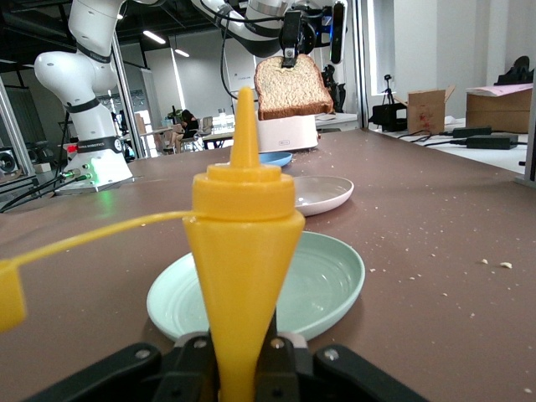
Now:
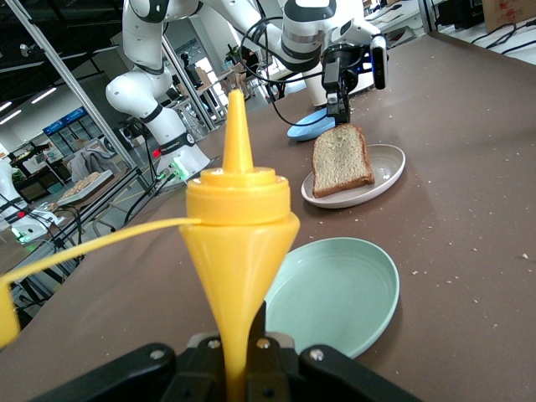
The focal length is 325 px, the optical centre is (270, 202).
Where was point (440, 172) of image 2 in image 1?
[385, 202]
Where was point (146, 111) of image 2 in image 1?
[78, 98]
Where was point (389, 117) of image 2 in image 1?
[330, 167]
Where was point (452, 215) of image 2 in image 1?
[404, 231]
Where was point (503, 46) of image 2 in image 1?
[423, 142]
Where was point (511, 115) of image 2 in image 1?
[441, 176]
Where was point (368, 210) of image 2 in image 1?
[314, 222]
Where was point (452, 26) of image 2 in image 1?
[380, 127]
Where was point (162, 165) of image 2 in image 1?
[73, 163]
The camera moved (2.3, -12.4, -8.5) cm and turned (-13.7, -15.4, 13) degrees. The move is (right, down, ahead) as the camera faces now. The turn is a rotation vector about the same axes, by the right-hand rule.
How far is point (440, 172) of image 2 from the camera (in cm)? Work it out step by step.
In image 1: (385, 202)
Lens distortion: small
Without the rotation = (385, 202) rotated by (13.7, 15.4, -13) degrees = (491, 74)
Parallax in y = 74 - 172 = -98 px
Pixels from centre = 74 - 202 = -128 px
Depth = (focal length * move down - pixels from centre * move ahead) / parallax = (325 * (-12.4) - (-128) * (-8.5)) / (-98) = (-4030 - 1088) / (-98) = -5118 / (-98) = 52.2 cm
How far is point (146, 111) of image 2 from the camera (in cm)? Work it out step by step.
In image 1: (78, 98)
Lens distortion: small
Without the rotation = (78, 98) rotated by (13.7, 15.4, -13) degrees = (145, 60)
Parallax in y = 60 - 111 = -51 px
Pixels from centre = 60 - 202 = -142 px
Depth = (focal length * move down - pixels from centre * move ahead) / parallax = (325 * (-12.4) - (-142) * (-8.5)) / (-51) = (-4030 - 1207) / (-51) = -5237 / (-51) = 102.7 cm
